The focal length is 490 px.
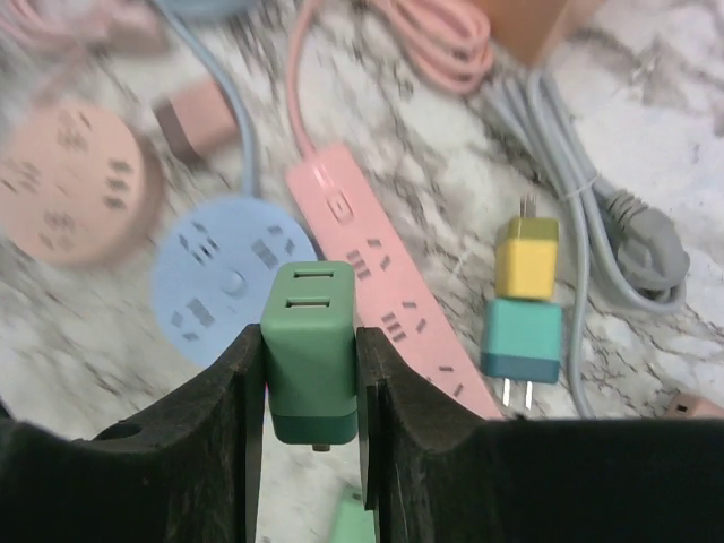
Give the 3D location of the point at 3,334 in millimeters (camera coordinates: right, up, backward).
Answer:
(-256, -45, -334)

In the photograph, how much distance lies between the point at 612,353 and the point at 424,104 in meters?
0.196

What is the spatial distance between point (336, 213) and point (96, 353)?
19.4cm

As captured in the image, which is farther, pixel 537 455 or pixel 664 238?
pixel 664 238

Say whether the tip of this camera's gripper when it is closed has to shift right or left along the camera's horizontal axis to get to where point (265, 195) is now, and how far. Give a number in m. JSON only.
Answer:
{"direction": "left", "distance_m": 0.051}

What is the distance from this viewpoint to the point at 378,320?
0.945 ft

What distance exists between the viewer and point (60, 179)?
0.309 metres

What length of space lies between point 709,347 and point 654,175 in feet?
0.357

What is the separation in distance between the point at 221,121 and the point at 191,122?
1.9 centimetres

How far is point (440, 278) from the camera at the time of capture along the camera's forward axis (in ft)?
1.035

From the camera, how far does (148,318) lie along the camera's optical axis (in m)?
0.327

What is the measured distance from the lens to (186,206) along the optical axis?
1.089ft

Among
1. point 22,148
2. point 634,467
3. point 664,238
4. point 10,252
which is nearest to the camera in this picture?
point 634,467

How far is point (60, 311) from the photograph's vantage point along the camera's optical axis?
33.2 cm

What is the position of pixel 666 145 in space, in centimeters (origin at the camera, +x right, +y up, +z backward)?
(19.0, 7.9, -31.3)

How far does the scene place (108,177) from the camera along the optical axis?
30.7cm

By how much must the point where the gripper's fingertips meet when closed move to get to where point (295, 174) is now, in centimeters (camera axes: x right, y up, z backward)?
(-2.6, 7.9, -15.1)

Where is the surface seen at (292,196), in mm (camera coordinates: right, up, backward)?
(-47, 50, -326)

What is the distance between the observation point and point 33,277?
33.6cm

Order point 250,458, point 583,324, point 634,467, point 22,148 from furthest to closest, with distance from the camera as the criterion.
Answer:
point 22,148 > point 583,324 > point 250,458 > point 634,467

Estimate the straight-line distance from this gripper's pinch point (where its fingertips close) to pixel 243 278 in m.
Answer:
0.158

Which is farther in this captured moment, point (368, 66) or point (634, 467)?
point (368, 66)

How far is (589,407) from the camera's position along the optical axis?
29.9cm

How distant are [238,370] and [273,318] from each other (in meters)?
0.031

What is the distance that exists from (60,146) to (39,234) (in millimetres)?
60

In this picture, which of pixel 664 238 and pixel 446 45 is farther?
pixel 446 45

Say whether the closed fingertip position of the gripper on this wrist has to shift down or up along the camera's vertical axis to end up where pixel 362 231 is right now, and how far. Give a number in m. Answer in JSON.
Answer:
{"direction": "up", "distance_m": 0.043}
